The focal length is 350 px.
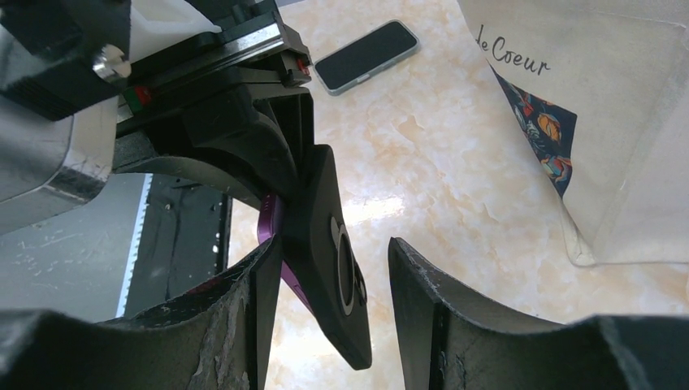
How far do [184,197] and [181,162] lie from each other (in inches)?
15.03

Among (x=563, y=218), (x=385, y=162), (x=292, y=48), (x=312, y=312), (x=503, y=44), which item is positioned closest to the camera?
(x=292, y=48)

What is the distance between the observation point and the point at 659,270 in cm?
32.1

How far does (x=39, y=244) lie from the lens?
497 millimetres

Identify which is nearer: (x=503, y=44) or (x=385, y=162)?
(x=503, y=44)

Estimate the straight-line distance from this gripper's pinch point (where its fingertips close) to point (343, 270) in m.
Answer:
0.053

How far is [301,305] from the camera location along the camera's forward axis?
0.382 meters

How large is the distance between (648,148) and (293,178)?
0.219 meters

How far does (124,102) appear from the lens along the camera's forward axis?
10.6 centimetres

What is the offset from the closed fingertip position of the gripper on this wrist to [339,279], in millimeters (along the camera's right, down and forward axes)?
(1, 23, 39)

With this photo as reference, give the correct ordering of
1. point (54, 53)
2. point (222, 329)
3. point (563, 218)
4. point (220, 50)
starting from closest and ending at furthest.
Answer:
point (54, 53)
point (222, 329)
point (220, 50)
point (563, 218)

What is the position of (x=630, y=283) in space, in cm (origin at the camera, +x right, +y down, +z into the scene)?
(26.4, 8.0, 32.1)

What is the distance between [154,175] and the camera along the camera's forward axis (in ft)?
1.658

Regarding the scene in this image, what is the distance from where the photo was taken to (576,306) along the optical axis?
32.3 cm

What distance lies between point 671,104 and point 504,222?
0.198 metres

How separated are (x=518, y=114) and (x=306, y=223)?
26.6 centimetres

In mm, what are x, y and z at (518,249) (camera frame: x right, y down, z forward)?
(178, 53, 357)

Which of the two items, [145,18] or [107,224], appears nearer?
[145,18]

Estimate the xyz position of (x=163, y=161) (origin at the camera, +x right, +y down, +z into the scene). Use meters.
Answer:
(-0.063, -0.013, 0.121)

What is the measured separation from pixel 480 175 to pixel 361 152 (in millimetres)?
146

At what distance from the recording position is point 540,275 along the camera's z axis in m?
0.342

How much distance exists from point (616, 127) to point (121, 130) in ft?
0.925

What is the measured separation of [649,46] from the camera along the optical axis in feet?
0.609

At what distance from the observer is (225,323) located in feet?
0.247

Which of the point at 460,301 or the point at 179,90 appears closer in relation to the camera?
the point at 460,301

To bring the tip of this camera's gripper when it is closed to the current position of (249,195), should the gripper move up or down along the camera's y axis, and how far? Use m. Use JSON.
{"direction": "up", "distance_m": 0.021}

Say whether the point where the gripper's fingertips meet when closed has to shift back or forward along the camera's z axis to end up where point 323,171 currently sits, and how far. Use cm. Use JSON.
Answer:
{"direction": "forward", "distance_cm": 2.9}
